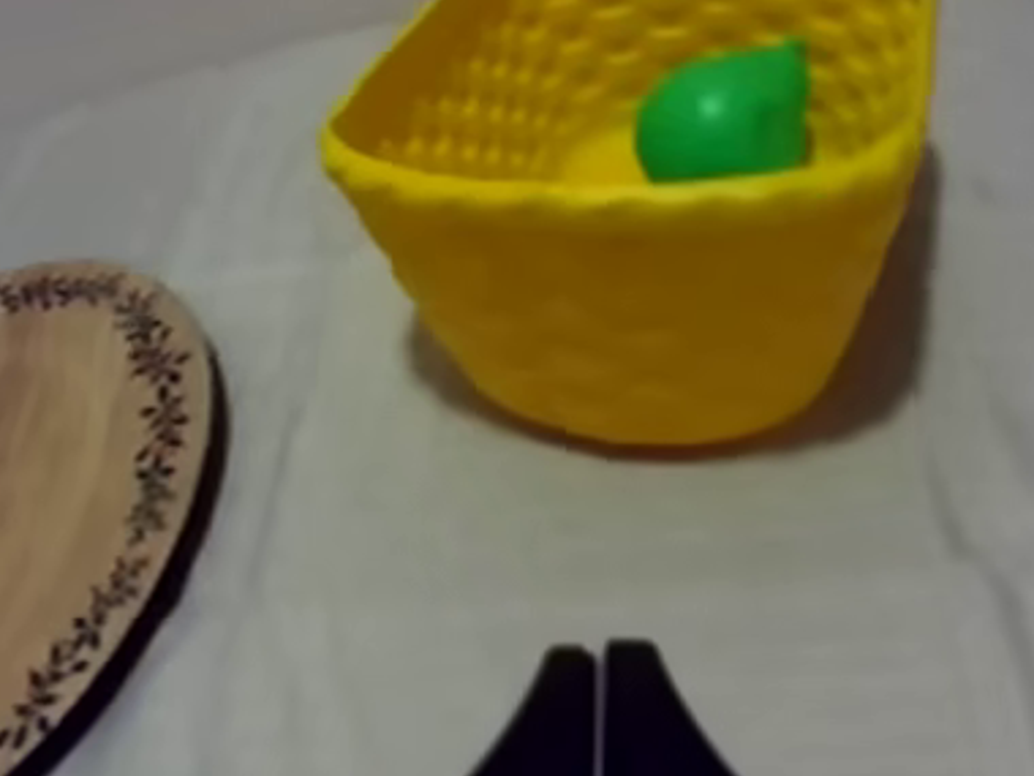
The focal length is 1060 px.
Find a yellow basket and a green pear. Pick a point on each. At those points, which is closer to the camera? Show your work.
Yellow basket: at (621, 303), depth ≈ 28.7 cm
Green pear: at (725, 115), depth ≈ 38.2 cm
Comparison: 28.7 < 38.2
Closer to the camera: yellow basket
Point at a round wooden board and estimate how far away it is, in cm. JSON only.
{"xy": [23, 466], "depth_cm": 36.7}
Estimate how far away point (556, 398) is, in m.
0.330
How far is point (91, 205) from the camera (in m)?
0.504
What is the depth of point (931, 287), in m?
0.385
